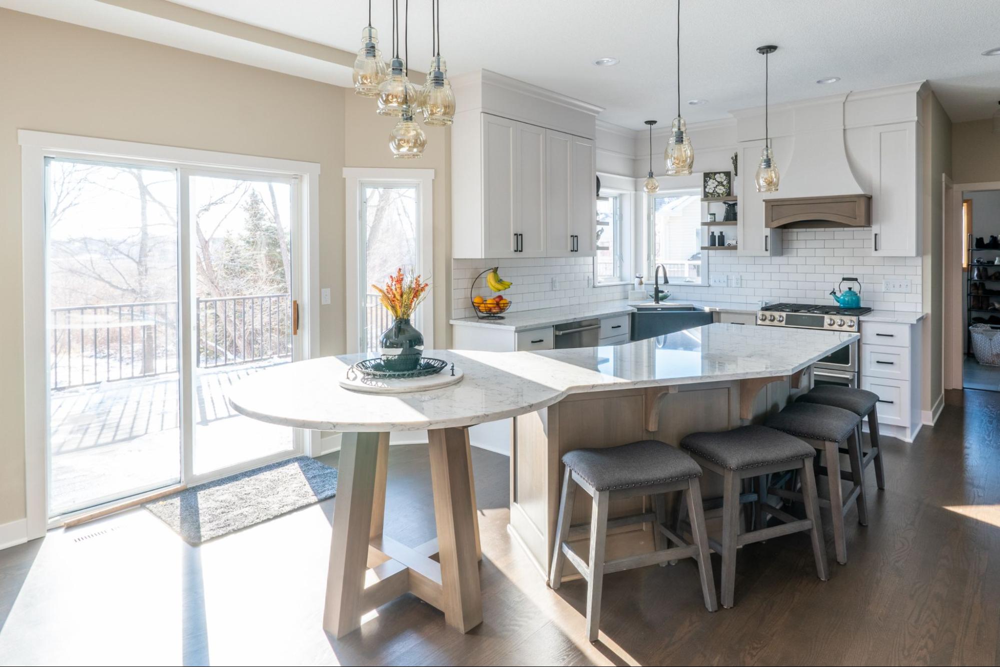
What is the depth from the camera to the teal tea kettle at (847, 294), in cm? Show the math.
Opposite edges: (845, 276), (845, 308)
Physical size across the line of sight ~ 26.2 cm
Apparent size = 308 - 276 = 32 px
Focal length ~ 640 px
Depth = focal length * physical size / apparent size = 640 * 26.2 / 32 = 524.0 cm
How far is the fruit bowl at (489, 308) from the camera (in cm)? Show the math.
Opposite edges: (471, 303), (511, 303)
Physical size across the line of sight ~ 29.8 cm
Apparent size = 511 - 471 = 40 px
Depth = focal length * physical size / apparent size = 640 * 29.8 / 40 = 476.8 cm
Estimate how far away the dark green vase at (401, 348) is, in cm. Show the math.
Opposite edges: (401, 318), (401, 371)
Physical size across the line of sight ~ 21.4 cm
Apparent size = 371 - 318 = 53 px
Depth = focal length * physical size / apparent size = 640 * 21.4 / 53 = 258.4 cm
